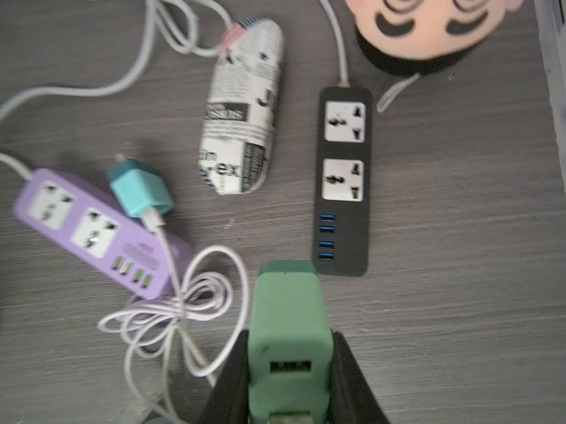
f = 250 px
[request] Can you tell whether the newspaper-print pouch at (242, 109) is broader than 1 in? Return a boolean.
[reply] True
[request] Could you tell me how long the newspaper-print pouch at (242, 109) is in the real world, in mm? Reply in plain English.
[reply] The longest measurement of the newspaper-print pouch at (242, 109) is around 162 mm.
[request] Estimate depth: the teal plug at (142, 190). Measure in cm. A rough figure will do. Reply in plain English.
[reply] Along the camera's viewing axis, the teal plug at (142, 190) is 22 cm out.
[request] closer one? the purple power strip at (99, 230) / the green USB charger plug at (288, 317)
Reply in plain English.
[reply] For the purple power strip at (99, 230) versus the green USB charger plug at (288, 317), closer to the camera is the green USB charger plug.
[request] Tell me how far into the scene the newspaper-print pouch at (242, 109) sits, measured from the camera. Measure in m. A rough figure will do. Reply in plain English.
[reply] From the viewpoint of this photo, the newspaper-print pouch at (242, 109) is 0.23 m away.
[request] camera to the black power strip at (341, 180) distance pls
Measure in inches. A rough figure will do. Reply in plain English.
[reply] The camera is separated from the black power strip at (341, 180) by 9 in.
